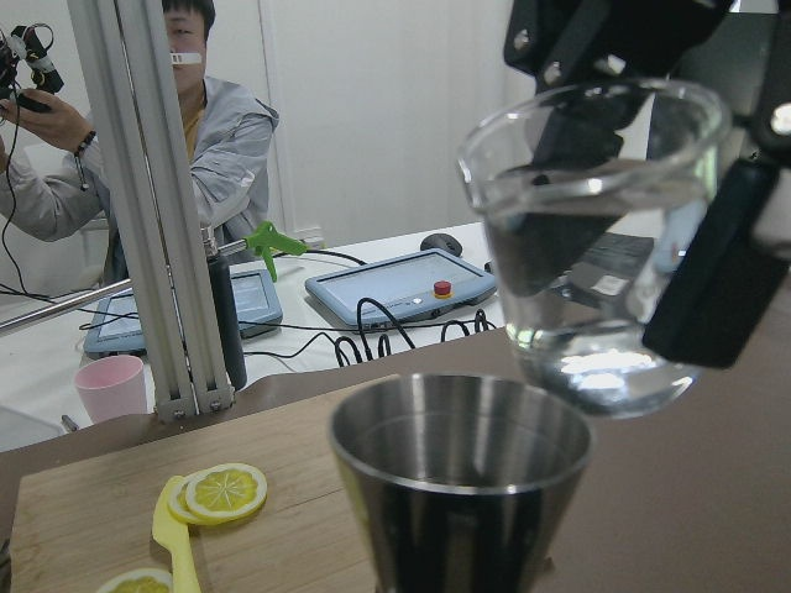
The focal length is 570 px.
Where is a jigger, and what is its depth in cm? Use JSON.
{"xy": [462, 468], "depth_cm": 15.1}
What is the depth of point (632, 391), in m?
0.129
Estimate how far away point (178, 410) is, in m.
0.526
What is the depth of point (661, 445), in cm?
48.2
